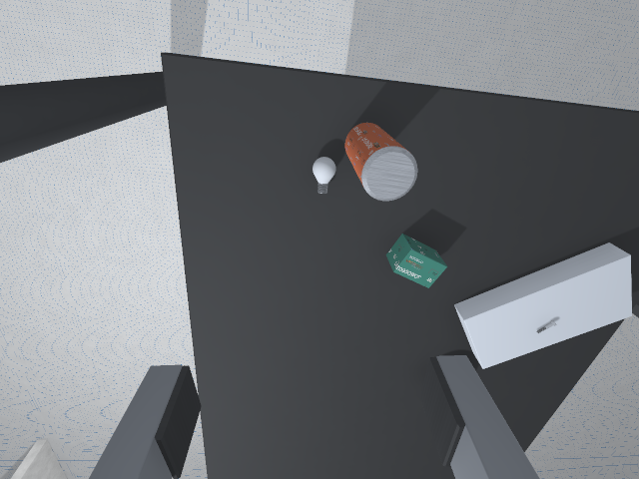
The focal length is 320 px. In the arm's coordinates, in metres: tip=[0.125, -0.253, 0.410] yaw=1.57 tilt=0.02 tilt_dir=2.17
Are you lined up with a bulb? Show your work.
Bulb: at (323, 173)
Where the gripper would land: (302, 134)
Error right in the image ≈ 0.026 m
Error up in the image ≈ -0.040 m
Image right, in the arm's axes = (cos(yaw), sin(yaw)) = (cos(1.57), sin(1.57)) = (0.001, 1.000)
Image up, in the arm's axes = (-sin(yaw), cos(yaw)) = (-1.000, 0.001)
Move = error right × image right + error up × image up = 0.026 × (0.001, 1.000) + (-0.040) × (-1.000, 0.001) = (0.040, 0.026) m
Goal = tip + move = (0.125, -0.253) + (0.040, 0.026) = (0.165, -0.227) m
Length of the move = √(0.040² + 0.026²) = 0.048 m
Lined up (within 0.02 m)? 0.048 ≥ 0.02, so no
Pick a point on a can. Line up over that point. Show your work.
Can: at (380, 162)
Where the gripper would land: (302, 134)
Error right in the image ≈ 0.070 m
Error up in the image ≈ 0.002 m
Image right, in the arm's axes = (cos(yaw), sin(yaw)) = (cos(1.57), sin(1.57)) = (0.001, 1.000)
Image up, in the arm's axes = (-sin(yaw), cos(yaw)) = (-1.000, 0.001)
Move = error right × image right + error up × image up = 0.070 × (0.001, 1.000) + 0.002 × (-1.000, 0.001) = (-0.002, 0.070) m
Goal = tip + move = (0.125, -0.253) + (-0.002, 0.070) = (0.123, -0.183) m
Length of the move = √((-0.002)² + 0.070²) = 0.070 m
Lined up already (within 0.02 m)? 0.070 ≥ 0.02, so no
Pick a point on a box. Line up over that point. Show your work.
Box: at (415, 260)
Where the gripper would land: (302, 134)
Error right in the image ≈ 0.155 m
Error up in the image ≈ -0.164 m
Image right, in the arm's axes = (cos(yaw), sin(yaw)) = (cos(1.57), sin(1.57)) = (0.001, 1.000)
Image up, in the arm's axes = (-sin(yaw), cos(yaw)) = (-1.000, 0.001)
Move = error right × image right + error up × image up = 0.155 × (0.001, 1.000) + (-0.164) × (-1.000, 0.001) = (0.164, 0.155) m
Goal = tip + move = (0.125, -0.253) + (0.164, 0.155) = (0.289, -0.098) m
Length of the move = √(0.164² + 0.155²) = 0.226 m
Lined up already (within 0.02 m)? 0.226 ≥ 0.02, so no
